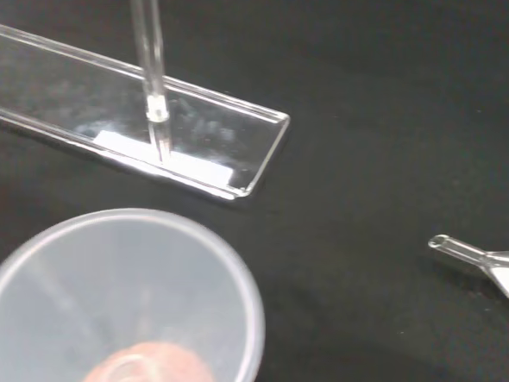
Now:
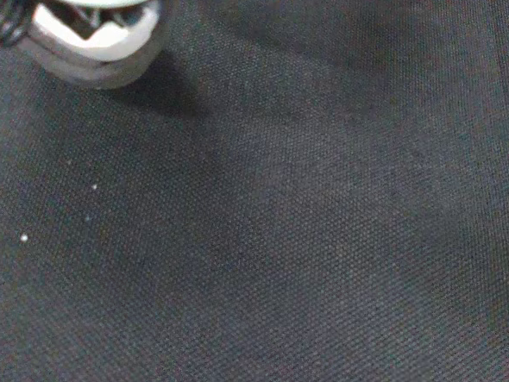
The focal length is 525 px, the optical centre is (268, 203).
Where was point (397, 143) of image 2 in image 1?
out of view
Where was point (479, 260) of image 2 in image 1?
out of view
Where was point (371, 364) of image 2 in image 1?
out of view
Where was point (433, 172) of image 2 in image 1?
out of view
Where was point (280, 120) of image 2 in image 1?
out of view
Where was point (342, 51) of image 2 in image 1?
out of view
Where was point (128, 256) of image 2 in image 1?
out of view
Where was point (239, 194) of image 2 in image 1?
out of view
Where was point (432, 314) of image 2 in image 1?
out of view
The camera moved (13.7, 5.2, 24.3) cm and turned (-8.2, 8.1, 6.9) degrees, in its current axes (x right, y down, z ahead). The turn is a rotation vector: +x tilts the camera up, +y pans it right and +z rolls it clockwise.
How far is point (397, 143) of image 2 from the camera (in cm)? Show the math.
In image 1: out of view, so can't triangulate
Depth ≈ 11.9 cm
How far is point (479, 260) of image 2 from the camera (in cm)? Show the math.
In image 1: out of view, so can't triangulate
Depth ≈ 10.6 cm
